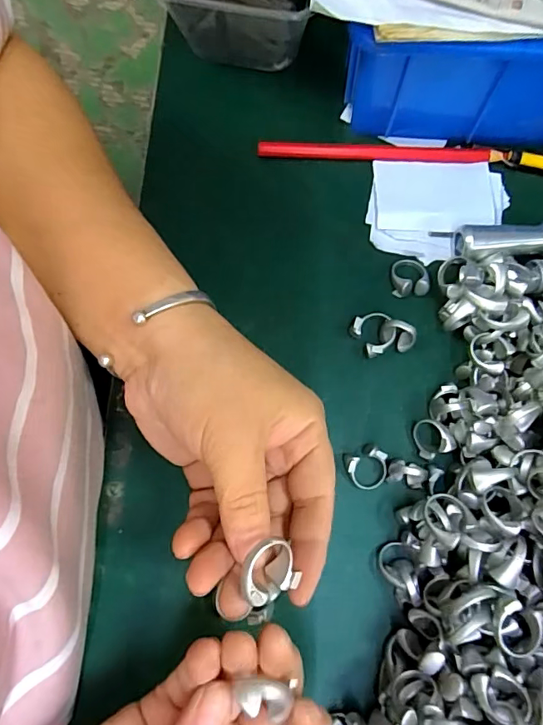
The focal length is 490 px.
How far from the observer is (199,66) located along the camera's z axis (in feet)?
1.15

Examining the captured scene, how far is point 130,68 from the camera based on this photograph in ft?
4.21

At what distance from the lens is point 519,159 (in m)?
0.32

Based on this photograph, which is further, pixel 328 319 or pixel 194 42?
pixel 194 42

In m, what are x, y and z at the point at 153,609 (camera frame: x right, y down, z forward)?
(-0.062, 0.130, 0.261)

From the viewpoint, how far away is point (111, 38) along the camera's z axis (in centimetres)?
134.0

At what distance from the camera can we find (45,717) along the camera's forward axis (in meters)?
0.23

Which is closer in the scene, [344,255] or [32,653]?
[32,653]

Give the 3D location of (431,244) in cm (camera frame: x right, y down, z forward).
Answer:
(10.3, -7.6, 30.9)

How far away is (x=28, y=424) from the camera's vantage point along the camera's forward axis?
0.608ft

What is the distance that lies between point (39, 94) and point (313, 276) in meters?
0.17

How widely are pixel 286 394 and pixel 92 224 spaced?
0.12m

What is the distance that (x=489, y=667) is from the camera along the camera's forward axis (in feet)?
0.70

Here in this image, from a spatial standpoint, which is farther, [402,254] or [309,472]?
[402,254]

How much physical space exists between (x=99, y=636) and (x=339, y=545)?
134 mm

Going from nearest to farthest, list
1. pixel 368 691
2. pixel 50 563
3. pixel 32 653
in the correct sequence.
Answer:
pixel 50 563, pixel 32 653, pixel 368 691

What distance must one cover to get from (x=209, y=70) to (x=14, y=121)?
0.17 metres

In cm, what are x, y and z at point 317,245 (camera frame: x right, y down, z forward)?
(3.0, -7.6, 31.6)

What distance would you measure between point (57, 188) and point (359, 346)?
0.592 feet

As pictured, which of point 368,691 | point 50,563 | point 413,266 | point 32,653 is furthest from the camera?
point 413,266

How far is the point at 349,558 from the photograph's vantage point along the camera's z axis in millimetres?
266

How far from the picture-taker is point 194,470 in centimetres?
23.2

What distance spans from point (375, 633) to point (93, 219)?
252 mm
